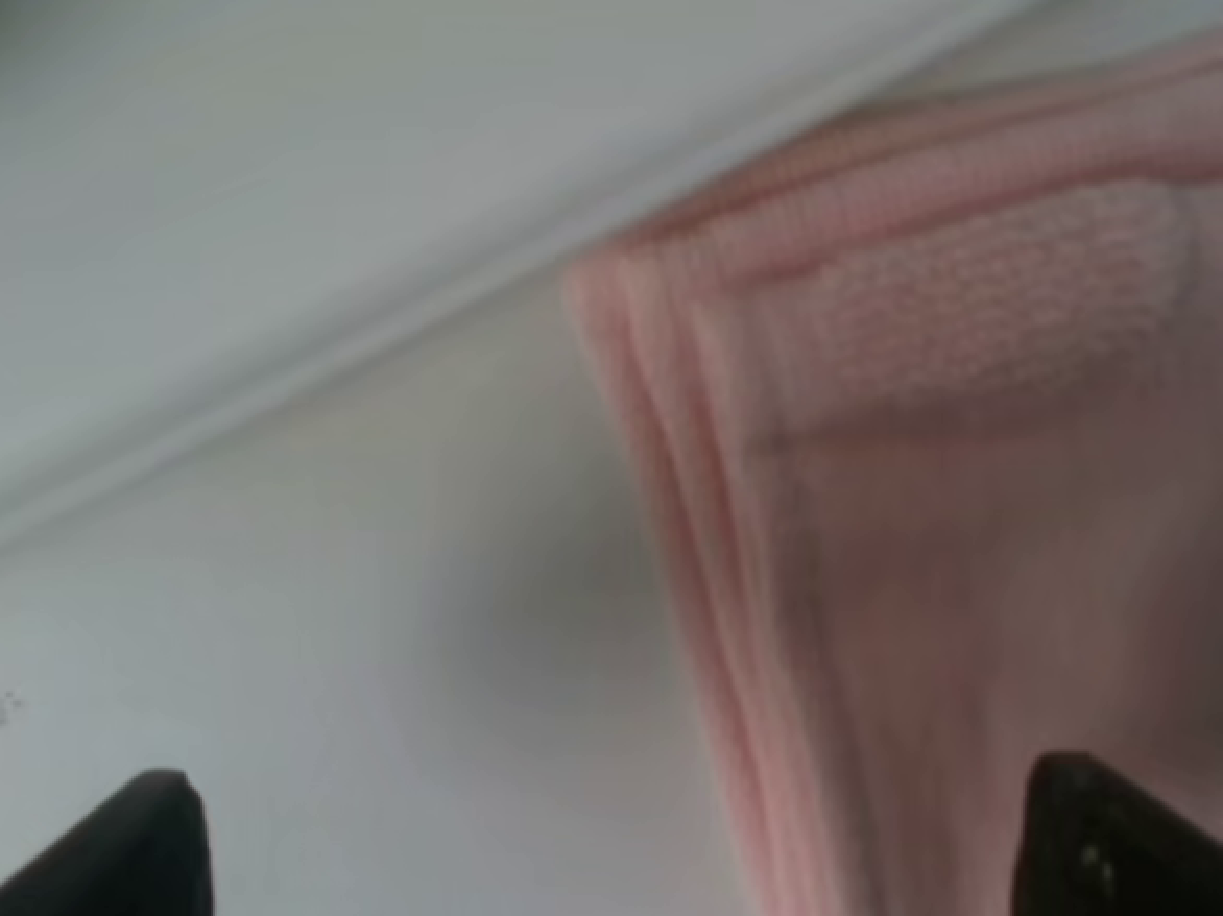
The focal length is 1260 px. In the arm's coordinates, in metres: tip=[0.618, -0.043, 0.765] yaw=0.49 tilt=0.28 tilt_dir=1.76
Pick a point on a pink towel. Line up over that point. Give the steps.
Pink towel: pixel (910, 366)
Going straight down, the gripper lands at: (573, 719)
Offset right in the image ≈ 0.035 m
Offset up in the image ≈ 0.042 m
Image right, in the arm's axes = (cos(yaw), sin(yaw)) = (cos(0.49), sin(0.49)) = (0.882, 0.471)
Image up, in the arm's axes = (-sin(yaw), cos(yaw)) = (-0.471, 0.882)
Move = offset right * image right + offset up * image up = 0.035 * (0.882, 0.471) + 0.042 * (-0.471, 0.882) = (0.011, 0.054) m
Goal = tip + move = (0.618, -0.043) + (0.011, 0.054) = (0.629, 0.011) m
Distance to move = sqrt(0.011^2 + 0.054^2) = 0.055 m
Lined up before moving (within 0.02 m)? 0.055 >= 0.02, so no
